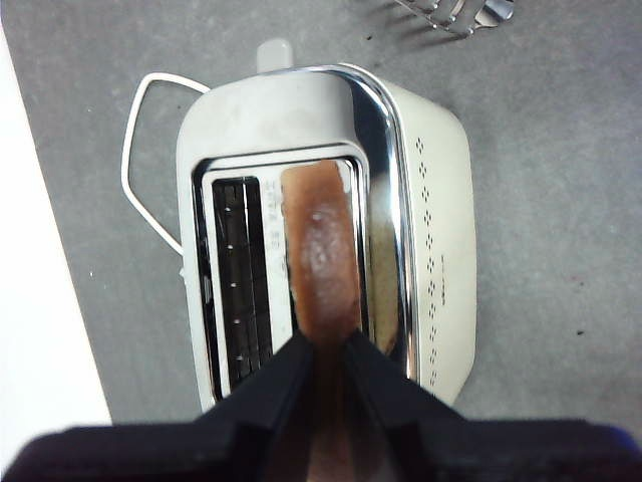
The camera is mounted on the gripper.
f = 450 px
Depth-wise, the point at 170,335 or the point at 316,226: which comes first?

The point at 316,226

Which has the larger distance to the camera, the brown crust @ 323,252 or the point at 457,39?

The point at 457,39

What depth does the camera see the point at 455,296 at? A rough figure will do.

Approximately 301 millimetres

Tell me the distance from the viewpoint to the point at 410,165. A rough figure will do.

Approximately 229 millimetres

